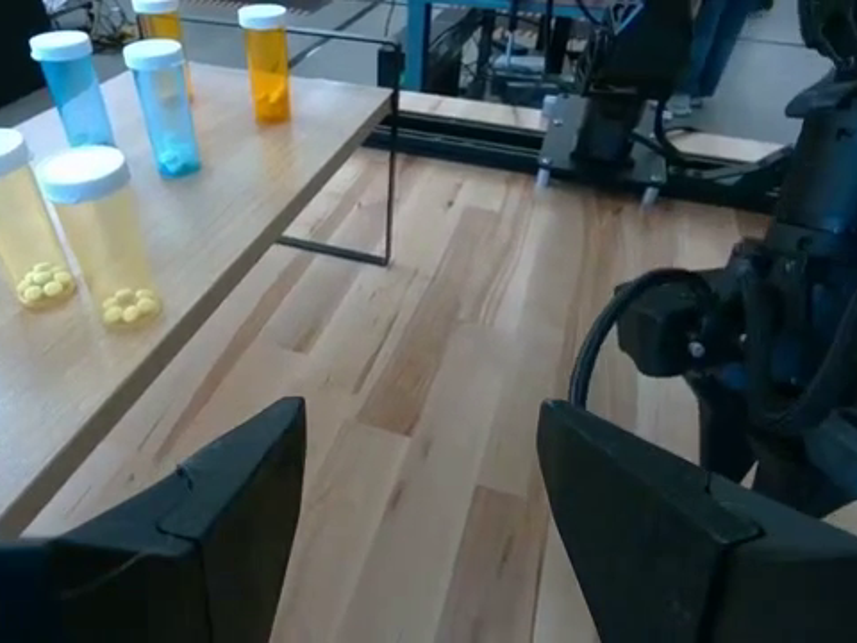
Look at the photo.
The white cap at (84, 172) is roughly 1.0 inches across.
For the yellow bottle at (275, 79) versus the white cap at (84, 172), closer to the camera is the white cap.
